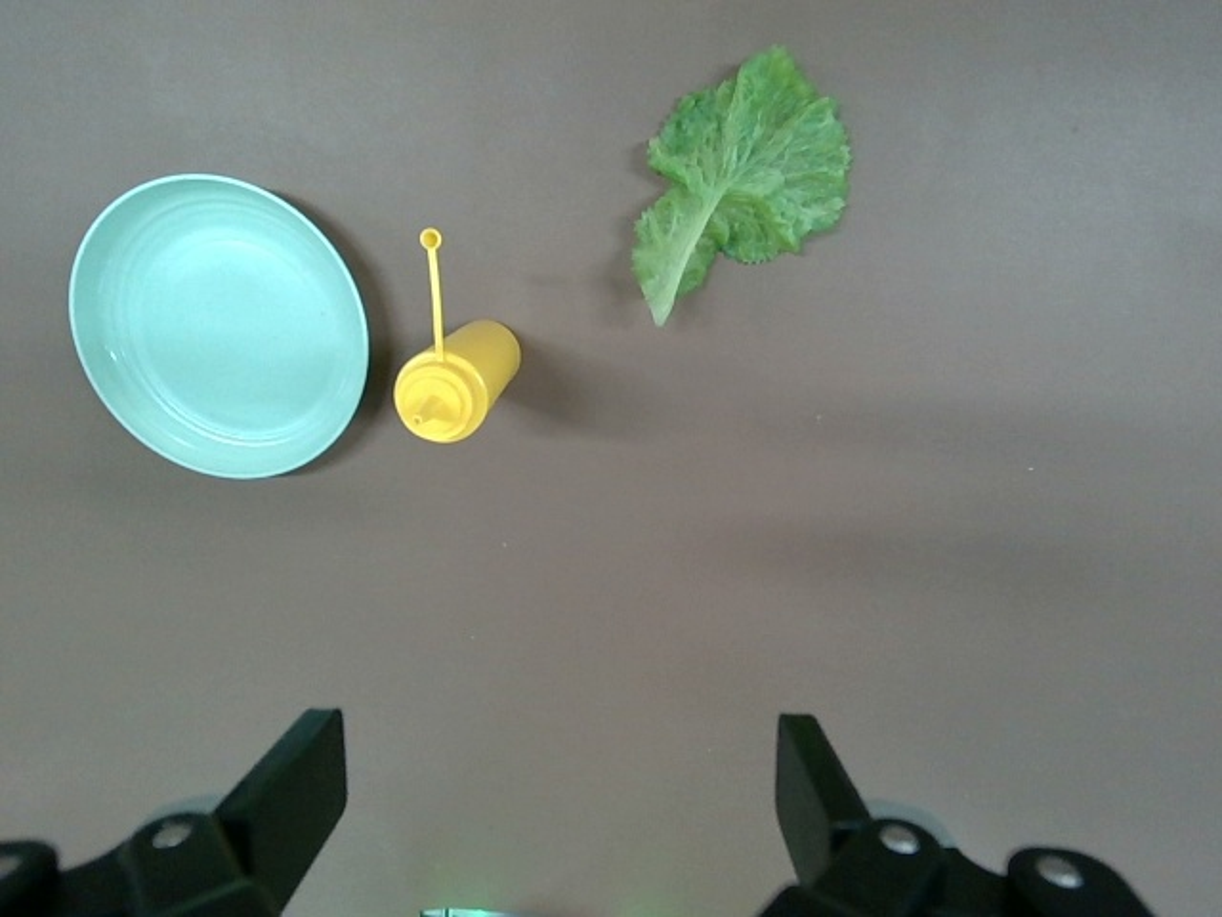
Let's figure out how wide the mint-green plate at <220, 325> is. Reply in plain English. -> Something like 20.1 cm.
Which lies at the greater depth: the mint-green plate at <220, 325> or the yellow squeeze bottle at <457, 381>? Reply in plain English. -> That's the mint-green plate.
